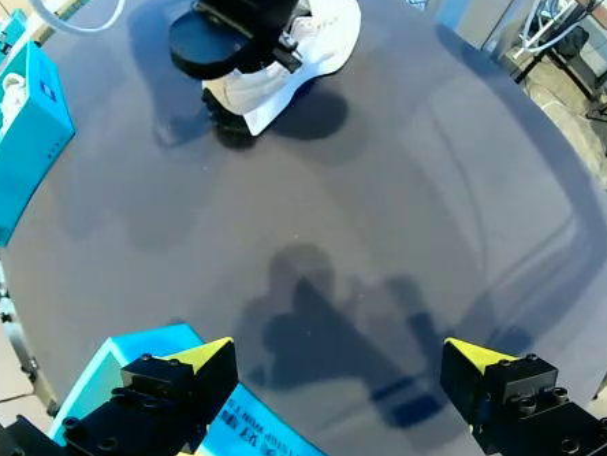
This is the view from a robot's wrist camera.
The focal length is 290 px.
The surface at (372, 147) closer than 44 centimetres to the lens? Answer: Yes
ok so the surface at (265, 259) and the surface at (540, 73), which one is further away from the camera in this shot Answer: The surface at (540, 73)
Tell me the distance between the camera and the surface at (431, 77). In cm, please. Answer: 37.2 centimetres
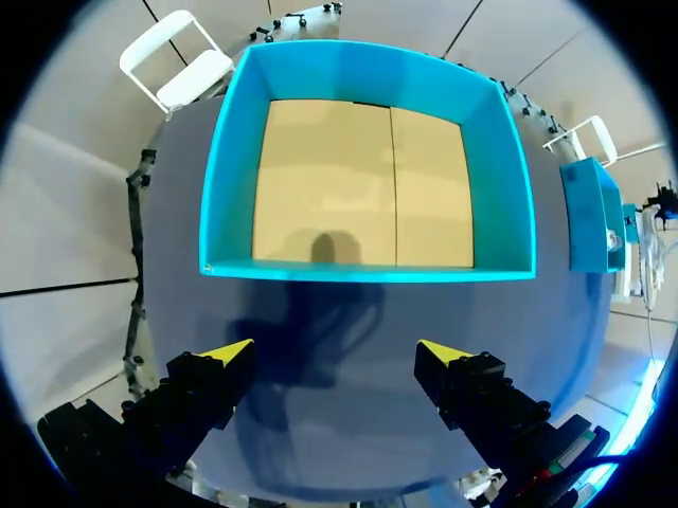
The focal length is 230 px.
The surface at (172, 313) closer than 66 centimetres to the lens? Answer: Yes
Tell me the distance between the camera and the surface at (341, 253). In cm, please. Answer: 32.1 centimetres
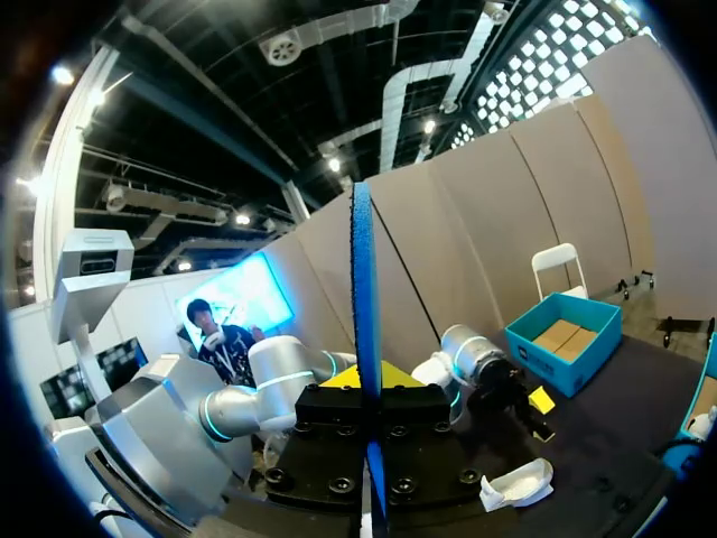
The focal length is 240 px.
The surface at (436, 319) closer than 250 centimetres to the lens? Answer: Yes
Tell me the distance between the camera and the surface at (219, 204). In cm, please. Answer: 469.9 centimetres
